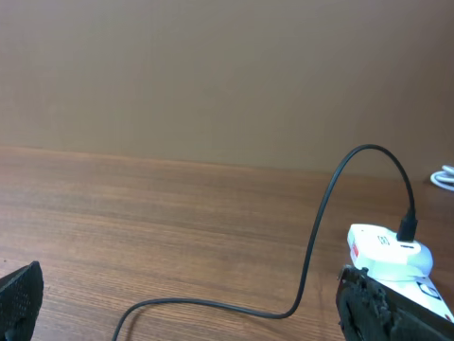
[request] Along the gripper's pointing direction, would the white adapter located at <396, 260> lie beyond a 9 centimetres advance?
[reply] yep
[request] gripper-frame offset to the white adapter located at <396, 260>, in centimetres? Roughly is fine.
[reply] 20 centimetres to the right, 13 centimetres down, 17 centimetres forward
